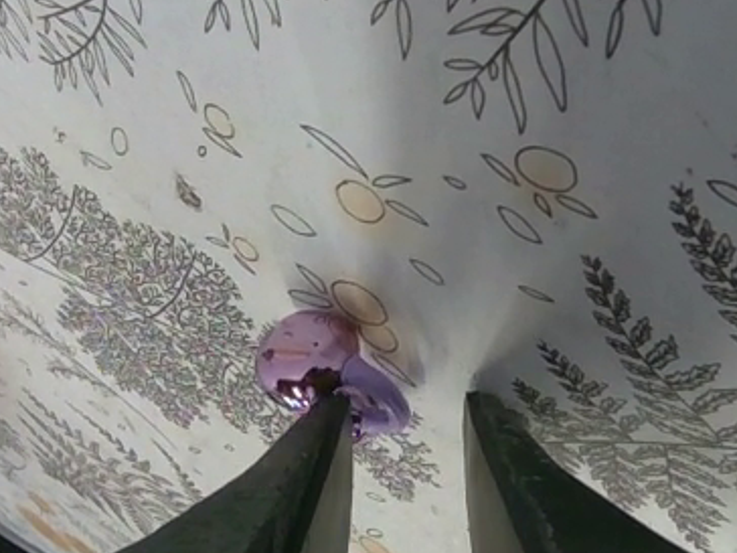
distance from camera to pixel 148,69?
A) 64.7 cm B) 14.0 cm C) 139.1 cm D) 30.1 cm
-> B) 14.0 cm
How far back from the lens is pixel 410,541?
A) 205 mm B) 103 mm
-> A) 205 mm
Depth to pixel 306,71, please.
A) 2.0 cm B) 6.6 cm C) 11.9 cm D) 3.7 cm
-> C) 11.9 cm
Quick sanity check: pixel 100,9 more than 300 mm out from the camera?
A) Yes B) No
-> B) No
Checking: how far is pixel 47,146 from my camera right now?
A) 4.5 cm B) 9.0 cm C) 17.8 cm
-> C) 17.8 cm
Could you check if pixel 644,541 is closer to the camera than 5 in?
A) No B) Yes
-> B) Yes
